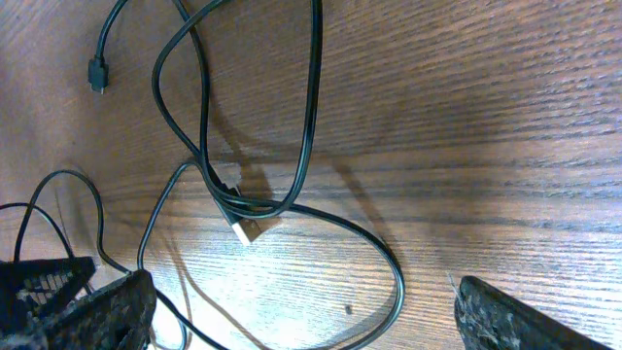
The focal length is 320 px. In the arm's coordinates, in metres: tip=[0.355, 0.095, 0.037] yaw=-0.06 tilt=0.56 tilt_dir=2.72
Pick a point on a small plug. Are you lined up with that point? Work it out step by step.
Small plug: pixel (98, 67)
Spot straight below the gripper: (363, 234)
Gap right in the image ≈ -0.180 m
Gap up in the image ≈ 0.074 m
Image right, in the arm's axes = (cos(yaw), sin(yaw)) = (cos(-0.06), sin(-0.06)) = (0.998, -0.060)
Image up, in the arm's axes = (-sin(yaw), cos(yaw)) = (0.060, 0.998)
Move = gap right * image right + gap up * image up = -0.180 * (0.998, -0.060) + 0.074 * (0.060, 0.998) = (-0.175, 0.085) m
Target = tip + move = (0.355, 0.095) + (-0.175, 0.085) = (0.180, 0.180) m
Distance to move = sqrt((-0.175)^2 + 0.085^2) = 0.195 m
Lined up (within 0.02 m)? 0.195 >= 0.02, so no
